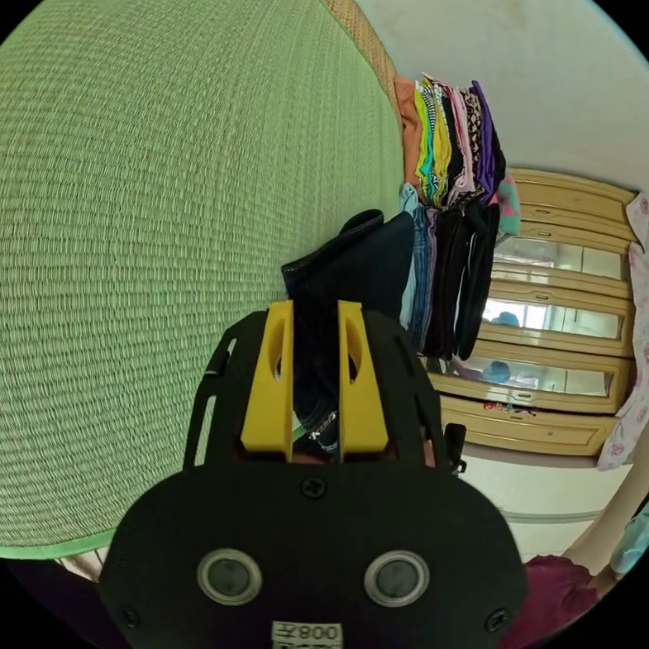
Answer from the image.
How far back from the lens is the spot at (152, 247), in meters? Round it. Around 0.14 m
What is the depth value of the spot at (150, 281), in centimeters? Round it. Around 14 cm
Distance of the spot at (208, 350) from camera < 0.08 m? Nope
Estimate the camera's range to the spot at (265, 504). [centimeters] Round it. Around 5 cm
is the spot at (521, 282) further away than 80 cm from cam Yep
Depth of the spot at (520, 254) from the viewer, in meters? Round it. Around 1.34 m
